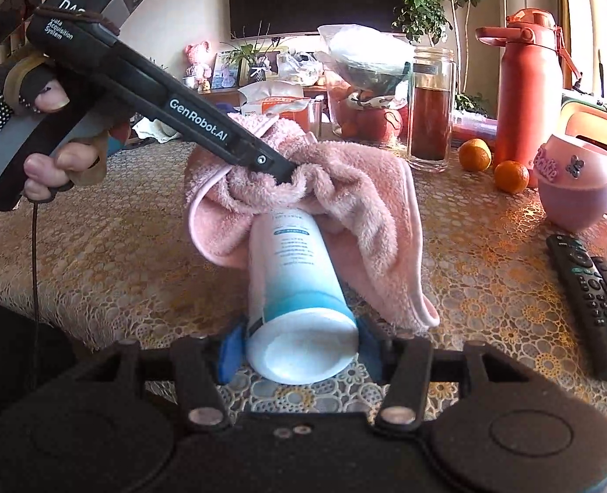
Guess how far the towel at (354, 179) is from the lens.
Roughly 18.7 centimetres
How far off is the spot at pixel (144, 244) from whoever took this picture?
Roughly 28.3 centimetres
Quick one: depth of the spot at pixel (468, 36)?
Roughly 134.5 centimetres
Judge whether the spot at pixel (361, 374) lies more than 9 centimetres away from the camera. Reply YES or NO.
YES
